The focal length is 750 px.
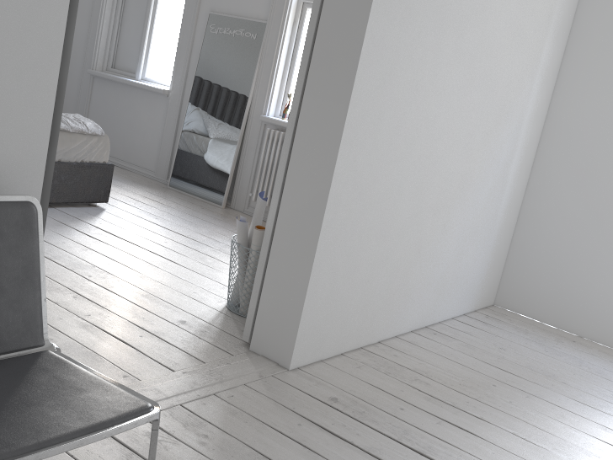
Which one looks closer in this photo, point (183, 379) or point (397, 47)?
point (183, 379)

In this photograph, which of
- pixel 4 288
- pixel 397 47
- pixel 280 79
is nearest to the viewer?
pixel 4 288

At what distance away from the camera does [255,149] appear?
6083mm

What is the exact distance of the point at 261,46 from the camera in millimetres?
5995

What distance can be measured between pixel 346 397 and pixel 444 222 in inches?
52.4

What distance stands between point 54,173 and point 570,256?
3.34m

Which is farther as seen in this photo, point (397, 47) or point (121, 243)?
point (121, 243)

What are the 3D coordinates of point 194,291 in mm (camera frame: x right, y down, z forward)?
(-585, 320, 3894)

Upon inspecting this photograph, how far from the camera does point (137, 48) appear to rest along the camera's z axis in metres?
7.09

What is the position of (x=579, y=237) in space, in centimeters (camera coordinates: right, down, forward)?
(169, 4, 467)

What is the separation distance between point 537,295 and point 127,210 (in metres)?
2.88

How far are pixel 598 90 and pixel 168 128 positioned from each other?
12.0 feet

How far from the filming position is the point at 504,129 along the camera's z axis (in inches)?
168

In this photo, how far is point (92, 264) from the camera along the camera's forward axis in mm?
3939

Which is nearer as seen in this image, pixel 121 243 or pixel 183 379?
pixel 183 379

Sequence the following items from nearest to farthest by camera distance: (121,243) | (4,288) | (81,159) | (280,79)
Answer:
(4,288)
(121,243)
(81,159)
(280,79)

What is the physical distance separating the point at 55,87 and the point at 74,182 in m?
3.30

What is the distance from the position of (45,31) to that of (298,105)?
143 centimetres

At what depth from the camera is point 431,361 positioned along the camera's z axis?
3.64 m

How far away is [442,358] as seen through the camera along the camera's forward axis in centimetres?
372

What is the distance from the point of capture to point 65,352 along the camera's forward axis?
2823 millimetres

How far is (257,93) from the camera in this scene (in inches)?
238

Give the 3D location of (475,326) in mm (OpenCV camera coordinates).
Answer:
(985, 563, 4399)
